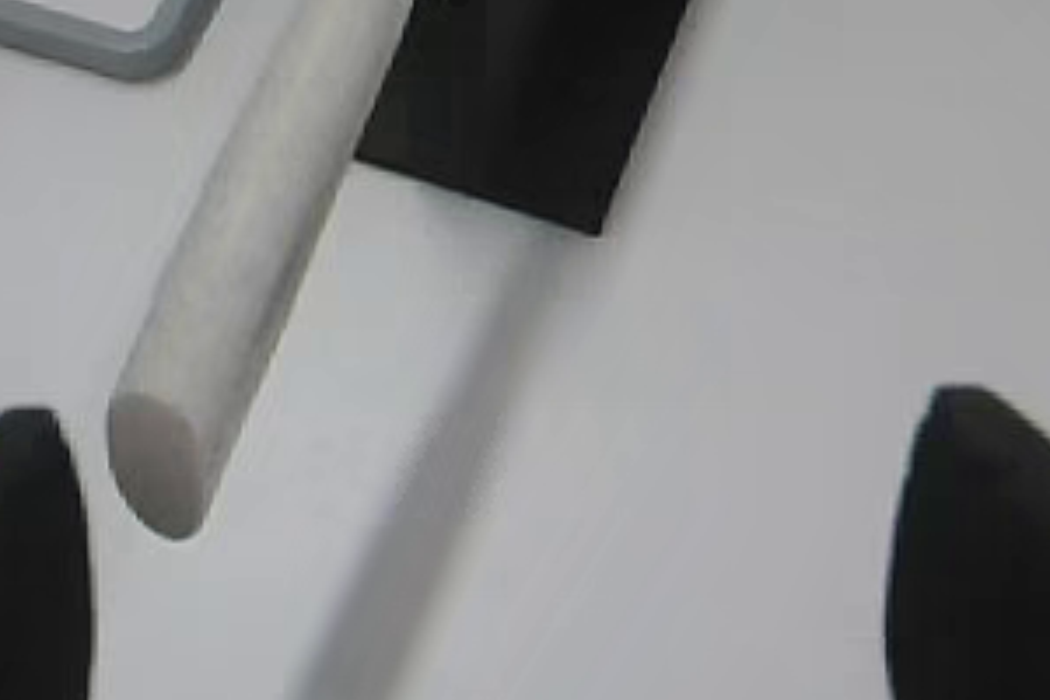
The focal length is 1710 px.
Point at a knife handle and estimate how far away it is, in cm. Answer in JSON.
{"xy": [239, 260], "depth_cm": 25.8}
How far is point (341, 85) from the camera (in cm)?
27.5
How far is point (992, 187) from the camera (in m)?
0.41
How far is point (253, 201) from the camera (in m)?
0.26
